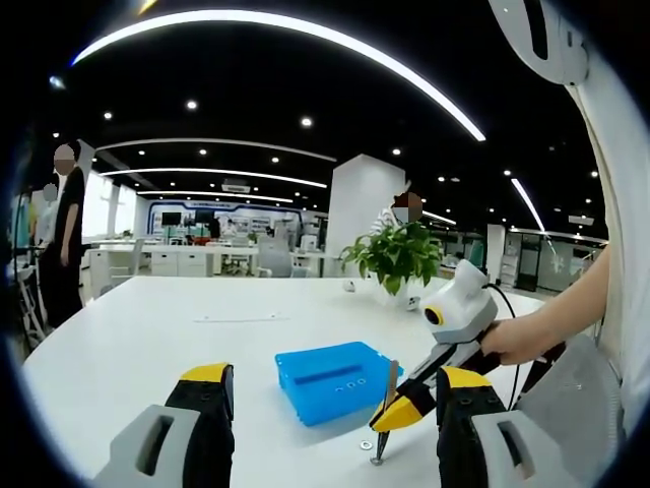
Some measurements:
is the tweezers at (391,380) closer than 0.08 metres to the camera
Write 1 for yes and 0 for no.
0
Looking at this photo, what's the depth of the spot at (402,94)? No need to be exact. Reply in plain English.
The spot at (402,94) lies at roughly 1.8 metres from the camera.
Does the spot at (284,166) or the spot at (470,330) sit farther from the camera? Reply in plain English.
When the spot at (284,166) and the spot at (470,330) are compared by camera distance, the farther is the spot at (284,166).
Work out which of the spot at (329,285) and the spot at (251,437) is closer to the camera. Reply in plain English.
From the camera's viewpoint, the closer of the spot at (329,285) and the spot at (251,437) is the spot at (251,437).
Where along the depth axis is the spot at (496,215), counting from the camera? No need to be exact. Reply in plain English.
The image puts the spot at (496,215) at a depth of 4.1 metres.
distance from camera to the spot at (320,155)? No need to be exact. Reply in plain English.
Seen from the camera, the spot at (320,155) lies at a depth of 3.6 metres.
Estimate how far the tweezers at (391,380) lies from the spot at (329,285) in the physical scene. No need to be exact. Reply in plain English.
The tweezers at (391,380) lie at a distance from the spot at (329,285) of about 0.9 metres.
